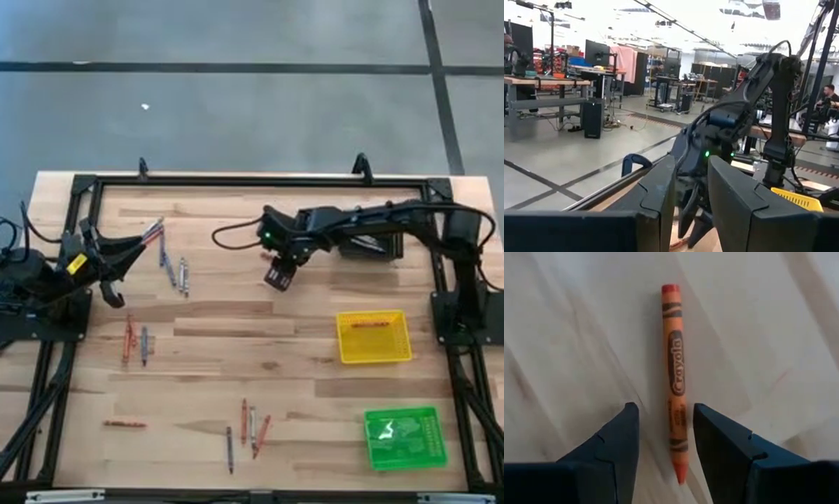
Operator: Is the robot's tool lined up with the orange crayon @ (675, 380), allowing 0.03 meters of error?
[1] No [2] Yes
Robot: [2] Yes
